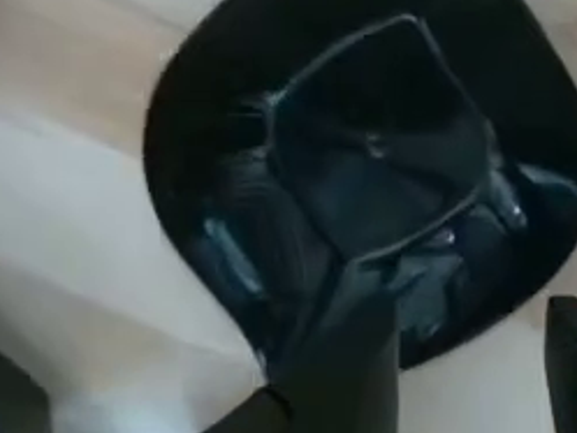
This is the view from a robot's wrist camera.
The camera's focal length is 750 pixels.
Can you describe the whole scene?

A shiny, very dark dish-like object with a pointed, leaf-like outline rests on a pale, wood-toned surface. Its middle has a raised angular outline, and light reflects off its glossy sides. Dark gripper parts reach in from the bottom of the view, and the image is somewhat blurry.

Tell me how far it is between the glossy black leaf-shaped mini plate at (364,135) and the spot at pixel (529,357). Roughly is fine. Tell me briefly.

Looks like 8 cm.

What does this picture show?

A blurry close-up of a glossy dark dish-like object on a light surface, with dark gripper parts at the edge of the view.

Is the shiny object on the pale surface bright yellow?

No, it's black or very dark.

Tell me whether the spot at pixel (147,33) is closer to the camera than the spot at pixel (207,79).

No

